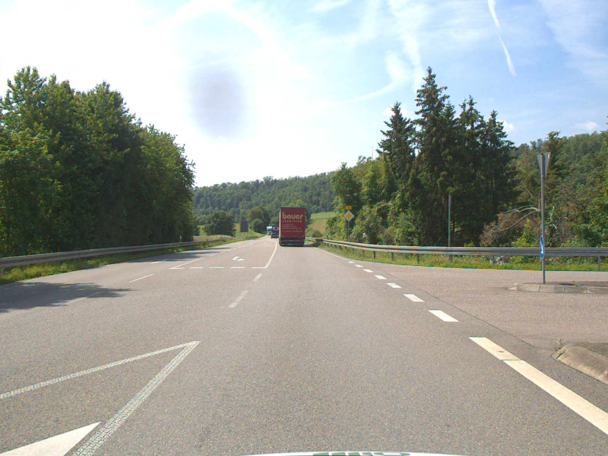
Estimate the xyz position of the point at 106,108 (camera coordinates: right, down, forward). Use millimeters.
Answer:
(-11073, -6378, 34884)

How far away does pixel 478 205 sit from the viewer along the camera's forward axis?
43.2 m

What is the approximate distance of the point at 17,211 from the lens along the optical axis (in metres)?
28.7

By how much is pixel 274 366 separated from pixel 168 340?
1992mm

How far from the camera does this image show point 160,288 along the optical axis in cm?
1543

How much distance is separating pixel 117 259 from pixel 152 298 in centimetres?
2041

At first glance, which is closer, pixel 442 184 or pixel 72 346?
pixel 72 346

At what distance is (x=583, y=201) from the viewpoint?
114ft

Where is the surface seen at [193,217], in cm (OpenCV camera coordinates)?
(-1368, -119, 7663)

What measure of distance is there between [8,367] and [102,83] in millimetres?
33512

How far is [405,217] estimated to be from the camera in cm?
4239

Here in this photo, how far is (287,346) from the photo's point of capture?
7.89 meters

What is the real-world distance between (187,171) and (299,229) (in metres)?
12.6

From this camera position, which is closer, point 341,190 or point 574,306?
point 574,306

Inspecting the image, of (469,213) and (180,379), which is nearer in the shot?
(180,379)

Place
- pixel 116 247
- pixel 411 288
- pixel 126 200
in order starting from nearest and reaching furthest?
pixel 411 288
pixel 116 247
pixel 126 200

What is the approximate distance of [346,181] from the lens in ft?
224

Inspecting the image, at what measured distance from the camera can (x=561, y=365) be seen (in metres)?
6.76

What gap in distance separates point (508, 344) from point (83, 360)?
5.30 m

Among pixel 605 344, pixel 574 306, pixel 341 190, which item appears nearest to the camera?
pixel 605 344

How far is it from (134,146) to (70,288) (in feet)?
80.1

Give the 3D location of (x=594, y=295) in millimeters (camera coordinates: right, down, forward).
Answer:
(6724, 1480, 13944)

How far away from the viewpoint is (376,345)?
801cm
